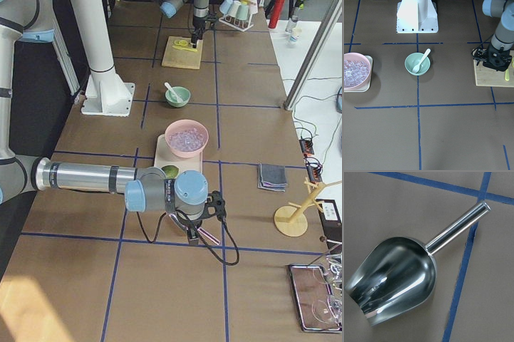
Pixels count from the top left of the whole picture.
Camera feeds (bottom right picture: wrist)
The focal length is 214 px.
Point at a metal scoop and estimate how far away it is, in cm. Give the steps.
Pixel: (396, 279)
Edges: (358, 305), (489, 207)
Span in pixels = √((489 - 358)² + (305 - 207)²) = 164 px
Physical span ≈ 23.0 cm
Depth = focal length × physical span / span in pixels = 214 × 23.0 / 164 = 30.0 cm
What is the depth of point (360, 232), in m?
0.332
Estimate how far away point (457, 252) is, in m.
0.318
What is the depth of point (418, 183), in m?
0.326
